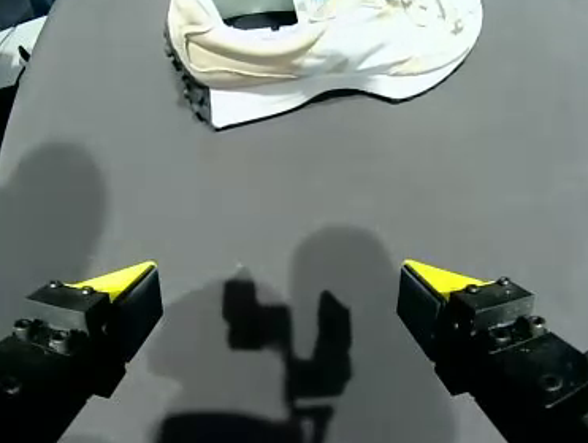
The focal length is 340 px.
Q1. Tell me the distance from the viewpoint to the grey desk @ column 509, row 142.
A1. About 26 centimeters from the camera.

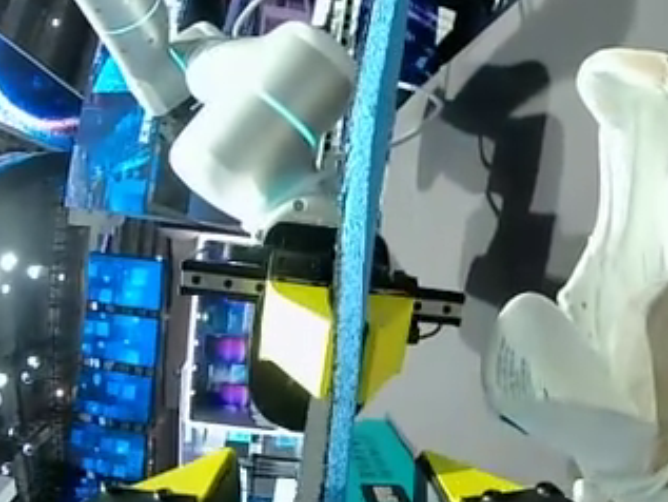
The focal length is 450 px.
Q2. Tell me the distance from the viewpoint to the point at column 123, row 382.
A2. About 601 centimeters from the camera.

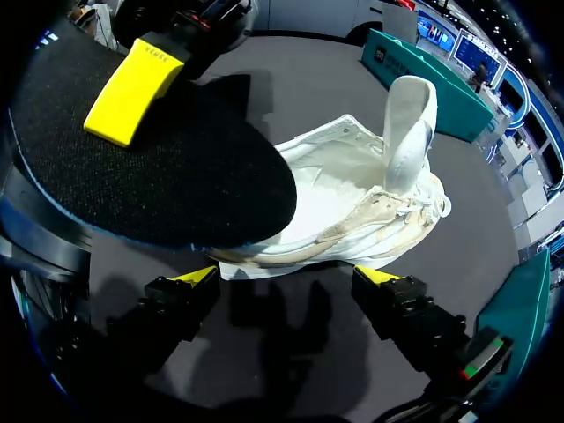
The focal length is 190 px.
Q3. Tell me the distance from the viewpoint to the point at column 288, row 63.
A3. About 40 centimeters from the camera.

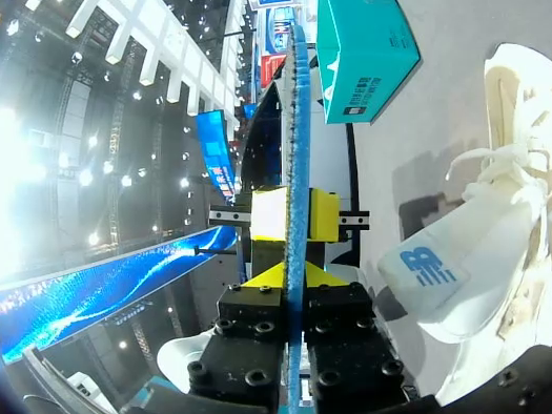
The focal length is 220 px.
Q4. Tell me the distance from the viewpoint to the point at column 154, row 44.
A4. About 402 centimeters from the camera.

